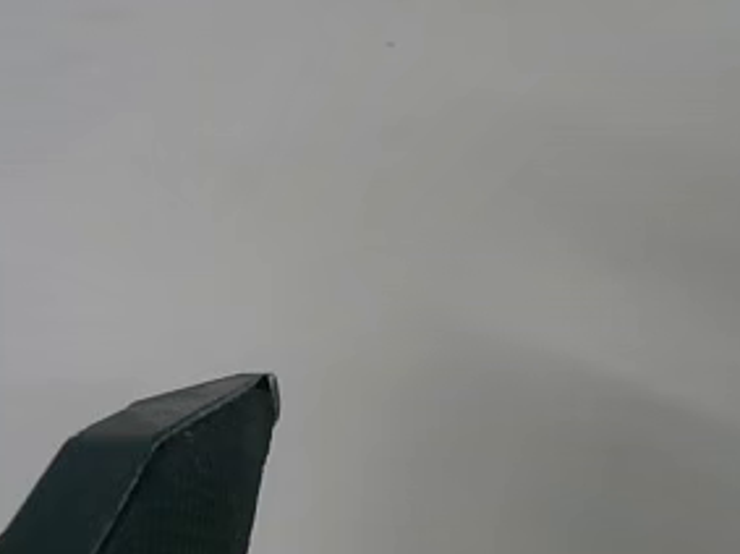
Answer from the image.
Which is further into the scene, the spot at (77, 487) or the spot at (636, 429)? Use a full sentence. -> Given the spot at (77, 487) and the spot at (636, 429), the farther one from the lens is the spot at (636, 429).
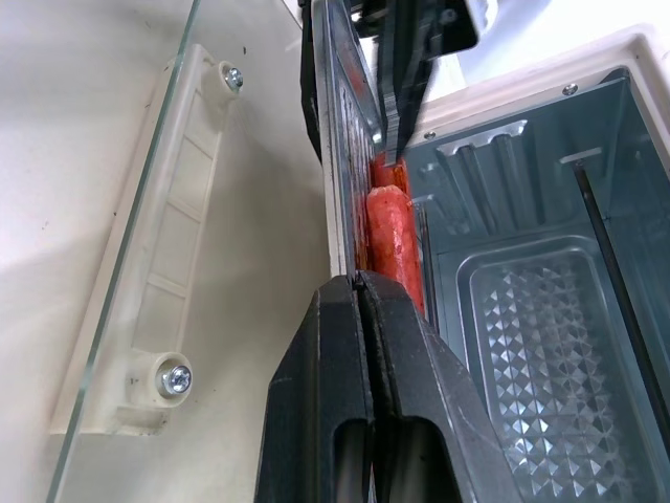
Which is further into the scene, the spot at (534, 145) or the spot at (489, 297)? Use a full sentence. -> Given the spot at (534, 145) and the spot at (489, 297), the farther one from the lens is the spot at (489, 297).
